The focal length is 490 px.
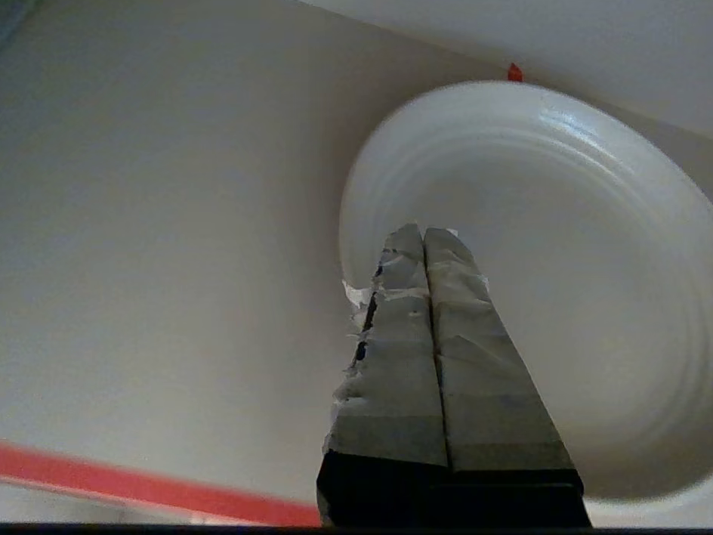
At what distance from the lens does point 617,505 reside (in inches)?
6.34

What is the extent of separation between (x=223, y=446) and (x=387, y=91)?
18.2cm

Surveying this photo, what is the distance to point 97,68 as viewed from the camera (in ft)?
0.71

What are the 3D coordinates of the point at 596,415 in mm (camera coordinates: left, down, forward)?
(-97, 60, 191)

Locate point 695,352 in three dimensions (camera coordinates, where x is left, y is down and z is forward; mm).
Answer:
(-151, 38, 208)

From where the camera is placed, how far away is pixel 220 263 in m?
0.18

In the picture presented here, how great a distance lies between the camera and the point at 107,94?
21.2 centimetres

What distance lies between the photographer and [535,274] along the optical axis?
0.700 feet

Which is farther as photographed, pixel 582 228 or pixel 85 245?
pixel 582 228

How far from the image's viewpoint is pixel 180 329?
170mm

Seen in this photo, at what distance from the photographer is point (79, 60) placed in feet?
0.71

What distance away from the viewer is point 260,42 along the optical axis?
24.6 centimetres

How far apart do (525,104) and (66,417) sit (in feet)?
0.76

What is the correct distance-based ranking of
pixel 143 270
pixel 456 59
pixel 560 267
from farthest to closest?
1. pixel 456 59
2. pixel 560 267
3. pixel 143 270

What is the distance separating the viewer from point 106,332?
0.16 m

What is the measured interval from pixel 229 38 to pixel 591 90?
21.3 cm

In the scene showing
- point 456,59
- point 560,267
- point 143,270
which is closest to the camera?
point 143,270

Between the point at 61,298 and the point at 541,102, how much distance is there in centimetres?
22.5

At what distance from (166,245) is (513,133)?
16.9cm

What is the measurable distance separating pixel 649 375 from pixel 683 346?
0.077ft

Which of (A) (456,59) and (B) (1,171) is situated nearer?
(B) (1,171)

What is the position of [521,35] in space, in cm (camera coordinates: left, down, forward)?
(-9.5, -13.3, 27.6)

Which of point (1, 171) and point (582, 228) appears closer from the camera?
point (1, 171)
